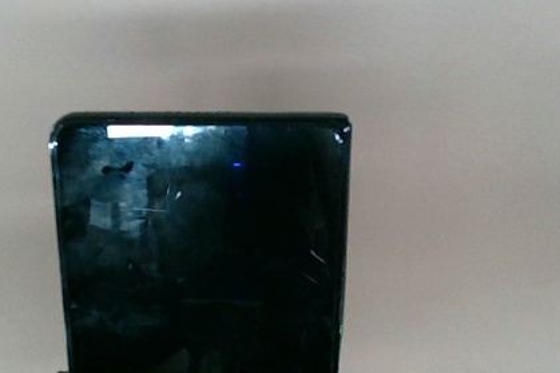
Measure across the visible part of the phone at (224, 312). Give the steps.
Physical size ≈ 6.7 cm
Endpoints: (64, 312), (341, 312)
Size in the image = 341 - 64 = 277 px
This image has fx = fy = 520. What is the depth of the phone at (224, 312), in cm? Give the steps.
Depth = focal length * physical size / size in the image = 520 * 6.7 / 277 = 12.6 cm
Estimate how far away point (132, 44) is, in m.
0.321
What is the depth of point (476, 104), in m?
0.335
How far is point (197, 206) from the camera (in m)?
0.120
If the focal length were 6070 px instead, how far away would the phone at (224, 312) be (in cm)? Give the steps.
Depth = focal length * physical size / size in the image = 6070 * 6.7 / 277 = 146.8 cm
